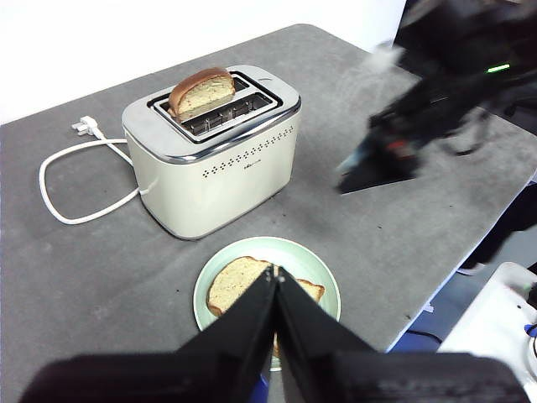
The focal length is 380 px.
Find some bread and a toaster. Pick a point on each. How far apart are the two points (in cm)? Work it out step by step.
Bread: at (210, 88), depth: about 51.8 cm
Toaster: at (205, 168), depth: about 48.8 cm
Gap across the image: about 11.1 cm
Depth gap = 51.8 - 48.8 = 3.0 cm
Distance = sqrt(gap across the image^2 + depth gap^2) = sqrt(11.1^2 + 3.0^2) = 11.5 cm
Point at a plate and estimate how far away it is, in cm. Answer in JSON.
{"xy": [299, 260], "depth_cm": 58.2}
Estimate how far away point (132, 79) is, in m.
0.889
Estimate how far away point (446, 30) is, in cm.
34.4
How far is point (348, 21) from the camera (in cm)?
135.6
